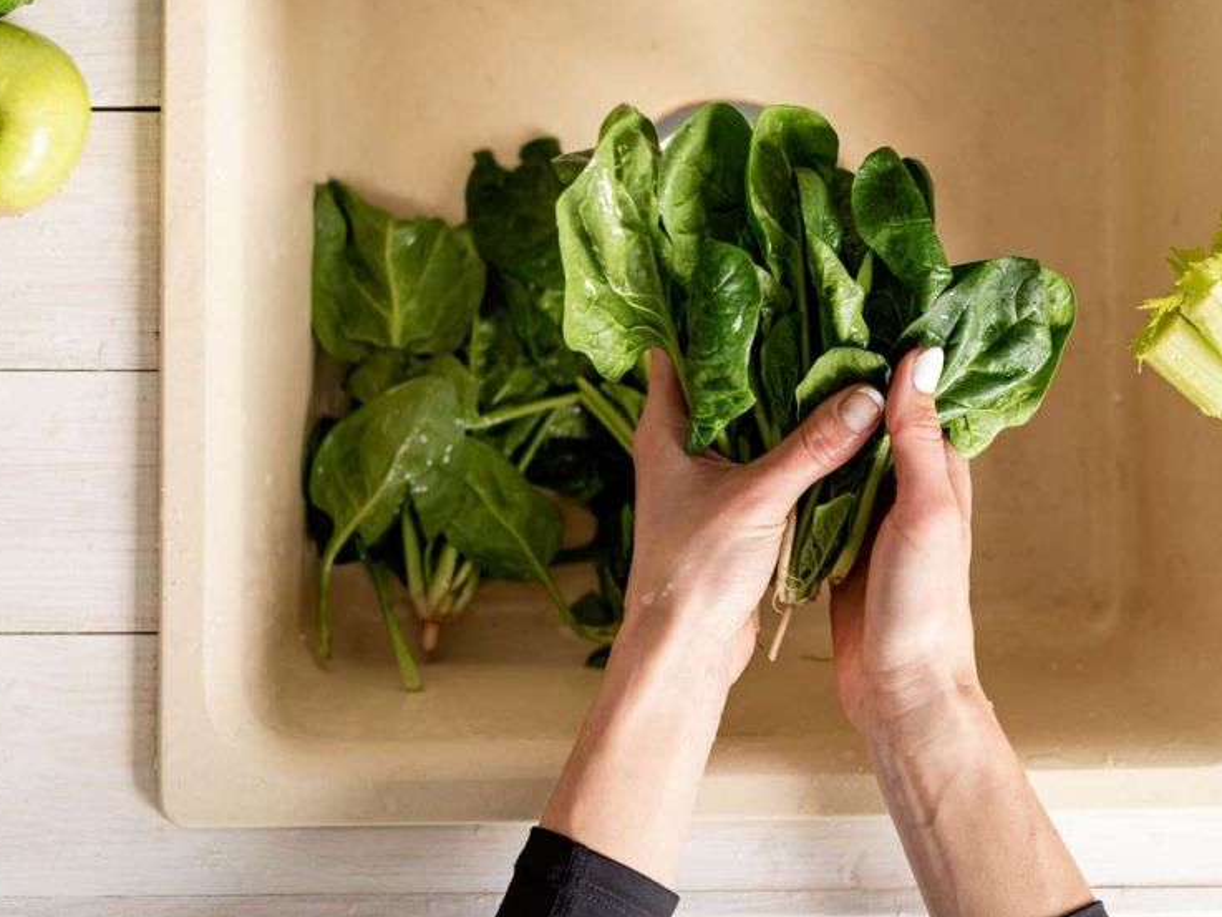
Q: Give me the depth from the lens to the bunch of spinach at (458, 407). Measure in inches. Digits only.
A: 32.7
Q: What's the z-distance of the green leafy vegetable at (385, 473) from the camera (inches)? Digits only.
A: 32.0
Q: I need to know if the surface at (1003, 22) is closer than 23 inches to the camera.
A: no
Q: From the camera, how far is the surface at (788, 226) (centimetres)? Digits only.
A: 73.8
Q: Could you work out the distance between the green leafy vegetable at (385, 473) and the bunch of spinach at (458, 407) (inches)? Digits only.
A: 1.8
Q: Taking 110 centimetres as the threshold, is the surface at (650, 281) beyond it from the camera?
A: no
